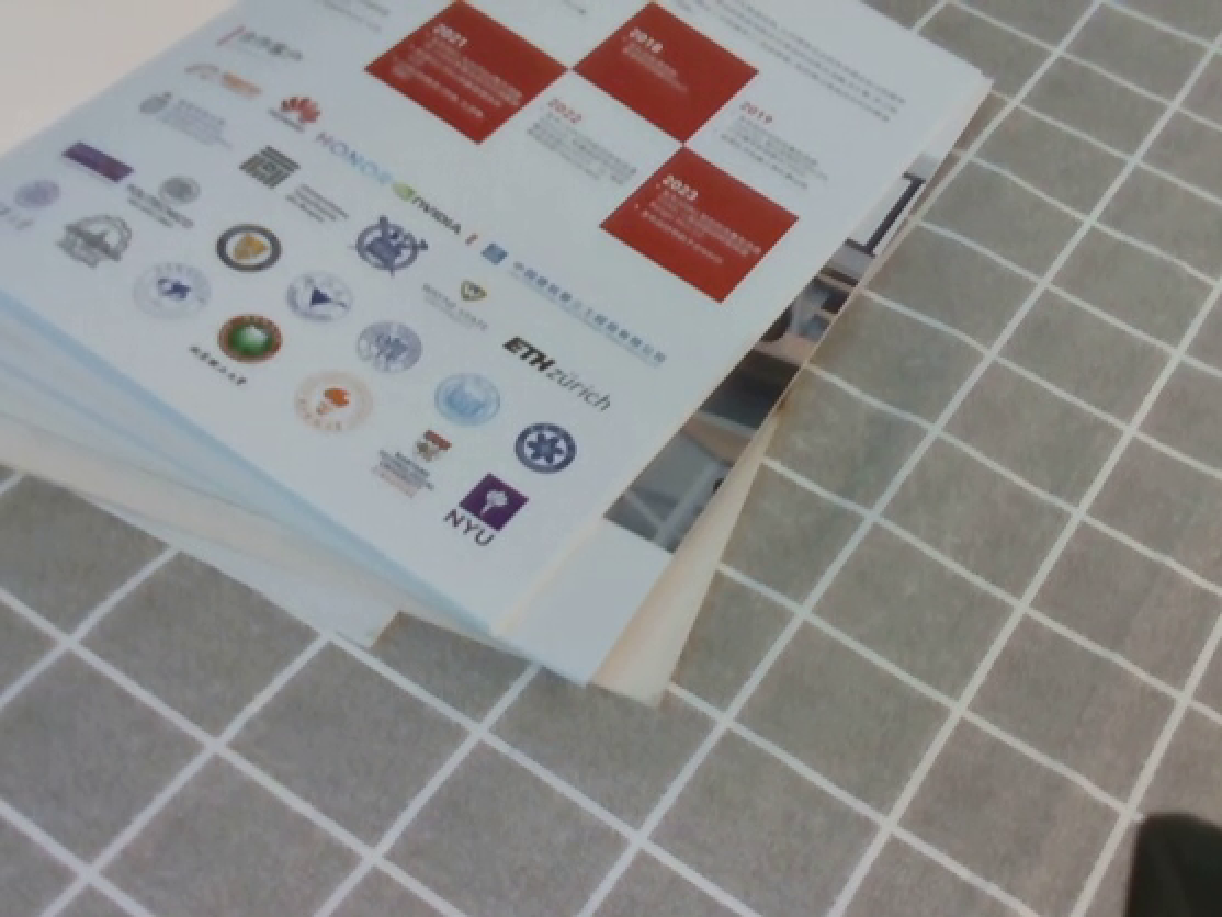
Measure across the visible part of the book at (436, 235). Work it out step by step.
Actual span ≈ 22.5 cm
Edges: (126, 75), (773, 410)
Span in pixels = √((773 - 126)² + (410 - 75)²) = 729 px
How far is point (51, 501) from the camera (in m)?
0.347
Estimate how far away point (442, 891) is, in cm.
30.8
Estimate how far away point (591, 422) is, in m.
0.373
